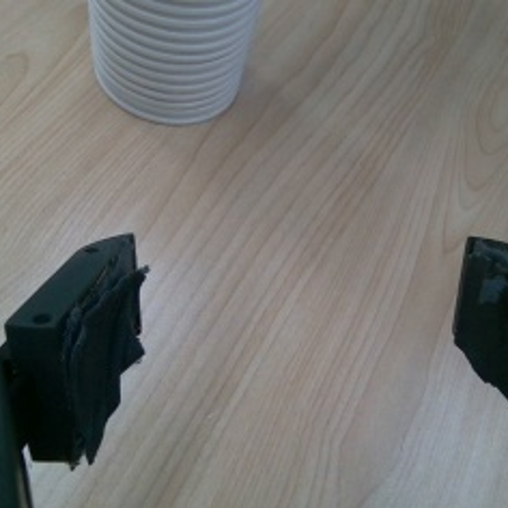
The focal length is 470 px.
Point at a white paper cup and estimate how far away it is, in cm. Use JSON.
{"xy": [171, 46], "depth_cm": 18.5}
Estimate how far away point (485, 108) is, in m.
0.275
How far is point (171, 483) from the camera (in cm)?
15.6
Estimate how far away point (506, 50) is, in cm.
30.6
